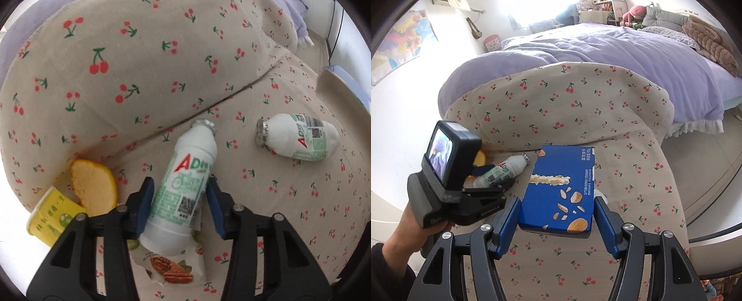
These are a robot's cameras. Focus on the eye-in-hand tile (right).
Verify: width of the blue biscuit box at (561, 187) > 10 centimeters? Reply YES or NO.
NO
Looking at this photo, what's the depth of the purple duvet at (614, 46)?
~23.2 centimeters
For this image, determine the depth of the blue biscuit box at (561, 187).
~11.7 centimeters
